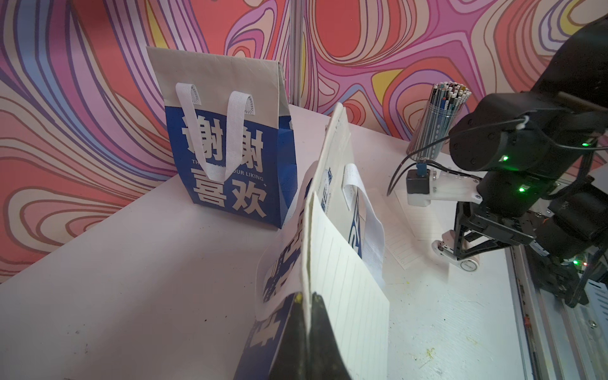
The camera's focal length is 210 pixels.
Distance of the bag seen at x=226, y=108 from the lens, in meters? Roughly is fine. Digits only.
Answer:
0.31
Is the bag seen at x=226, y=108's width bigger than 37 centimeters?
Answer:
no
